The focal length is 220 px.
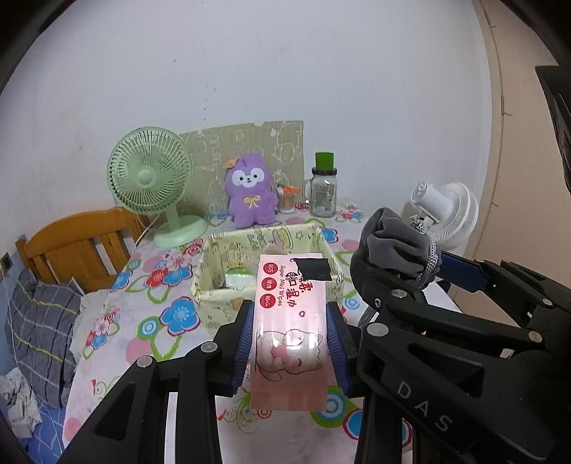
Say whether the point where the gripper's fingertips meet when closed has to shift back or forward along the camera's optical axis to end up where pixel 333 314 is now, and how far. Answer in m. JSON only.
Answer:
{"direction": "back", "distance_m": 0.028}

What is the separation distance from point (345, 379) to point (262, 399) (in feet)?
0.165

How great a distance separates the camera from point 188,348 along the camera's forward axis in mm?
282

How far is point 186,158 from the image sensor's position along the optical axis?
0.427m

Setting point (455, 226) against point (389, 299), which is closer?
point (389, 299)

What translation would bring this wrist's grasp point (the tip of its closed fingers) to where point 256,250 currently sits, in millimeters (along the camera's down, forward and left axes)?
(-33, 259, 55)

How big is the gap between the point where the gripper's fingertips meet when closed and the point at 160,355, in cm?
27.0

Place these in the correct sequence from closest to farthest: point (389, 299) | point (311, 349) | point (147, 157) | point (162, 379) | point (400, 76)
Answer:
point (162, 379), point (389, 299), point (311, 349), point (147, 157), point (400, 76)

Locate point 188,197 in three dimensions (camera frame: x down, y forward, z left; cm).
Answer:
(-17.0, 65.5, 32.5)

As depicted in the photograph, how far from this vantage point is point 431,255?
0.361 ft

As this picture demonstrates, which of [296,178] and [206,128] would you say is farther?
[296,178]

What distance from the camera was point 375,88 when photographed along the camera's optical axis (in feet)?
1.842

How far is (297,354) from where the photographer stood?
0.329ft

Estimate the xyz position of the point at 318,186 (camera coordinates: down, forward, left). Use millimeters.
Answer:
(-175, 591, -84)

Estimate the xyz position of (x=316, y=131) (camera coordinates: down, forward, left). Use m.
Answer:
(-0.378, 0.626, -0.091)

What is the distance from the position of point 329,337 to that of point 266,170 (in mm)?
580

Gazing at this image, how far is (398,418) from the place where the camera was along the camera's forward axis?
0.043 m

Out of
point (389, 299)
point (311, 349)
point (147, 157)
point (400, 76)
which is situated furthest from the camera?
point (400, 76)

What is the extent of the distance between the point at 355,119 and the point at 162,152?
597mm

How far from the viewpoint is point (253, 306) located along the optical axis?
11.6cm

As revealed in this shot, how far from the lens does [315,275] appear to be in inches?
4.94

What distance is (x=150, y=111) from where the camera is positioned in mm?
475

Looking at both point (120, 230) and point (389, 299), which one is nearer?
point (389, 299)

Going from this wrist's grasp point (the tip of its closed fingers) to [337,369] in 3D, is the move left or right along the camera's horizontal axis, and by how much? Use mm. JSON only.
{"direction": "right", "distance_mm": 20}

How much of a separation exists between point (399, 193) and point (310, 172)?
39.6cm

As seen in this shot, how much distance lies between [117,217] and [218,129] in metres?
0.452

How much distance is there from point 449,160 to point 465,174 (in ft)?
0.559
